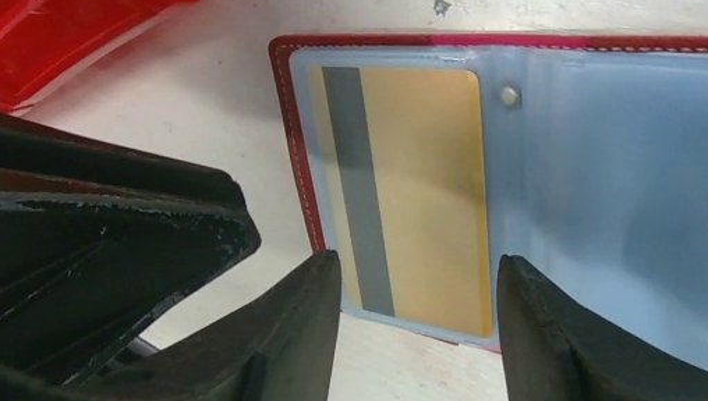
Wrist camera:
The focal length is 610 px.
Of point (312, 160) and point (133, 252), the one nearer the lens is point (133, 252).
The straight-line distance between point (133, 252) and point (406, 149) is 77 millimeters.
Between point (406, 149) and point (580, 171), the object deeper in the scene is point (406, 149).
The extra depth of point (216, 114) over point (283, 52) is 37 millimeters.
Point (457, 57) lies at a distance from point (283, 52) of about 64 millimeters.
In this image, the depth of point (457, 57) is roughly 159 millimeters.
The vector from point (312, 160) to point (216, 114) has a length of 55 millimeters.
